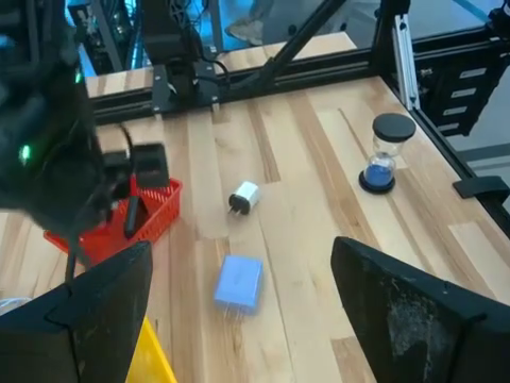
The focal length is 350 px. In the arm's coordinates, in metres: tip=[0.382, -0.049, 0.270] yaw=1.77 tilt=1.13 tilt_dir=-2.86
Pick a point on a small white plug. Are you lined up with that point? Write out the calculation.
Small white plug: pixel (243, 199)
Going straight down, the gripper lands: below the image
Error right in the image: about -0.012 m
Error up in the image: about 0.247 m
Image right, in the arm's axes = (cos(yaw), sin(yaw)) = (cos(1.77), sin(1.77)) = (-0.198, 0.980)
Image up, in the arm's axes = (-sin(yaw), cos(yaw)) = (-0.980, -0.198)
Move = error right * image right + error up * image up = -0.012 * (-0.198, 0.980) + 0.247 * (-0.980, -0.198) = (-0.240, -0.061) m
Goal = tip + move = (0.382, -0.049) + (-0.240, -0.061) = (0.142, -0.110) m
Length of the move = sqrt((-0.240)^2 + (-0.061)^2) = 0.248 m
Lined up (within 0.02 m)? 0.248 >= 0.02, so no
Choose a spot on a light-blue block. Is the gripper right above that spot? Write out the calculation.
Light-blue block: pixel (240, 282)
Going straight down, the gripper lands: below the image
Error right in the image: about -0.023 m
Error up in the image: about 0.132 m
Image right, in the arm's axes = (cos(yaw), sin(yaw)) = (cos(1.77), sin(1.77)) = (-0.198, 0.980)
Image up, in the arm's axes = (-sin(yaw), cos(yaw)) = (-0.980, -0.198)
Move = error right * image right + error up * image up = -0.023 * (-0.198, 0.980) + 0.132 * (-0.980, -0.198) = (-0.125, -0.049) m
Goal = tip + move = (0.382, -0.049) + (-0.125, -0.049) = (0.257, -0.098) m
Length of the move = sqrt((-0.125)^2 + (-0.049)^2) = 0.134 m
Lined up (within 0.02 m)? 0.134 >= 0.02, so no
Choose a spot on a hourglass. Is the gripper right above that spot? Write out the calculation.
Hourglass: pixel (386, 154)
Going straight down, the gripper lands: below the image
Error right in the image: about 0.167 m
Error up in the image: about 0.267 m
Image right, in the arm's axes = (cos(yaw), sin(yaw)) = (cos(1.77), sin(1.77)) = (-0.198, 0.980)
Image up, in the arm's axes = (-sin(yaw), cos(yaw)) = (-0.980, -0.198)
Move = error right * image right + error up * image up = 0.167 * (-0.198, 0.980) + 0.267 * (-0.980, -0.198) = (-0.295, 0.111) m
Goal = tip + move = (0.382, -0.049) + (-0.295, 0.111) = (0.087, 0.062) m
Length of the move = sqrt((-0.295)^2 + 0.111^2) = 0.315 m
Lined up (within 0.02 m)? 0.315 >= 0.02, so no
